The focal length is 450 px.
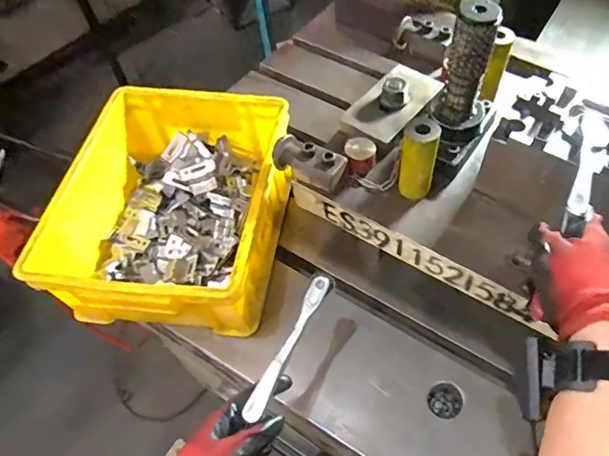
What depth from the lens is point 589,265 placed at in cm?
31.5

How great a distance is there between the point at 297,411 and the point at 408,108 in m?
0.429

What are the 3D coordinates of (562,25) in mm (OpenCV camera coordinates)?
(647, -500, 1118)

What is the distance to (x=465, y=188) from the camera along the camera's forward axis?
576mm

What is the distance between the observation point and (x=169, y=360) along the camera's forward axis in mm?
1640

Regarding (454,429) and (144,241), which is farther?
(144,241)

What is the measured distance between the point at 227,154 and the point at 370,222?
289 millimetres

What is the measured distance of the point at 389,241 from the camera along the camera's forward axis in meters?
0.561

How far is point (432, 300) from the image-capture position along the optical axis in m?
0.652

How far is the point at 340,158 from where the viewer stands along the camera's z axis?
571mm

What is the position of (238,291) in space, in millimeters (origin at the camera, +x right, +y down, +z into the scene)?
(-72, 75, 528)

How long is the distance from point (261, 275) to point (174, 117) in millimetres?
303

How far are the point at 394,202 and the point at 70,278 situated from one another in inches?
15.67

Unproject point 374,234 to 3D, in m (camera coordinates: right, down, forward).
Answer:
(0.091, 0.010, 0.569)

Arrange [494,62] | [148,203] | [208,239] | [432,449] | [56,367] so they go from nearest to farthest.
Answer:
1. [432,449]
2. [494,62]
3. [208,239]
4. [148,203]
5. [56,367]

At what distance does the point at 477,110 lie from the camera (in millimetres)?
580

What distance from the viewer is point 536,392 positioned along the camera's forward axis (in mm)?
326

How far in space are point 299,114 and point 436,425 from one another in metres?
0.578

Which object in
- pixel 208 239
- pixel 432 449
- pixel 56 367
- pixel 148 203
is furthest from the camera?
pixel 56 367

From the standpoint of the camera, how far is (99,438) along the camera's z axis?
1640mm

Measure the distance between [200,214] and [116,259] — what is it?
0.132 m

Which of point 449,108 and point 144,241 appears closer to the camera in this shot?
point 449,108

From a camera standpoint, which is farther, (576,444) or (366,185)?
(366,185)
